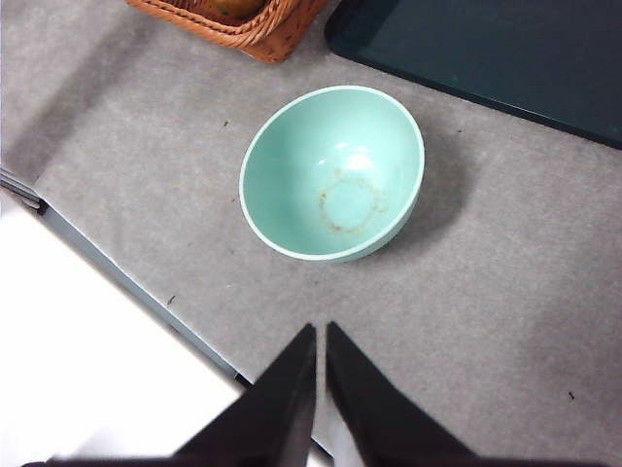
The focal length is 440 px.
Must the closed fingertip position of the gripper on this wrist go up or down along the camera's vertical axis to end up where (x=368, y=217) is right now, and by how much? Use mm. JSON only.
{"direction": "up", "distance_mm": 40}

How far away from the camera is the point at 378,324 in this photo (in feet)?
0.931

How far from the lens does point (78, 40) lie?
0.504m

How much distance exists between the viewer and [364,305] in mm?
291

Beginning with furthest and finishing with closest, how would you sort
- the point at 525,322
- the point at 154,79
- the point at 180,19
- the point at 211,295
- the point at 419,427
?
the point at 154,79 → the point at 180,19 → the point at 211,295 → the point at 525,322 → the point at 419,427

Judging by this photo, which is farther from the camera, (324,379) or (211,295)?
(211,295)

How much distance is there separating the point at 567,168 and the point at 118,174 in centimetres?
36.7

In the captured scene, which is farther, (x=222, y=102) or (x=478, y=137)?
(x=222, y=102)

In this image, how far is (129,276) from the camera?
363mm

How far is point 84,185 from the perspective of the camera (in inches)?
16.42

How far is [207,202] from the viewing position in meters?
0.364

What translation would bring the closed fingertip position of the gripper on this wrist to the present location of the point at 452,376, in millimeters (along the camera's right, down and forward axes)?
(78, 55, 136)

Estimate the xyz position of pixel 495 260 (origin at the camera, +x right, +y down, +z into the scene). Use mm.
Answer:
(110, 18, 275)

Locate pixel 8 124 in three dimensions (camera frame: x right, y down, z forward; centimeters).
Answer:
(-34.7, -12.1, 49.1)

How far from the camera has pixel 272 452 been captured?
67mm

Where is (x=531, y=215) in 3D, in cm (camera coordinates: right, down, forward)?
(13.4, -1.1, 27.7)

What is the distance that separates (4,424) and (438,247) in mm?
364

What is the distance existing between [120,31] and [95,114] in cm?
10.8

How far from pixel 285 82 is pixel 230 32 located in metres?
0.065

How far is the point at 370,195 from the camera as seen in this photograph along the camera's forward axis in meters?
0.316

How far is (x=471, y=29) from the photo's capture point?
0.335 meters

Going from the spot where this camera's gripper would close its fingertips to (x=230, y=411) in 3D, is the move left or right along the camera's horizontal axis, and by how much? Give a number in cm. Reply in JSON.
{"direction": "left", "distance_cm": 1.7}

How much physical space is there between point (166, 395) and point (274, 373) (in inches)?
10.06

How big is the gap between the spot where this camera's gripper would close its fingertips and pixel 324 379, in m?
0.171

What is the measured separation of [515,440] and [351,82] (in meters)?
0.277

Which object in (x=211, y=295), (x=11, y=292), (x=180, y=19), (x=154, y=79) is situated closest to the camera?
(x=211, y=295)

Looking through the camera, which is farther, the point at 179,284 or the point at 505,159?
the point at 179,284
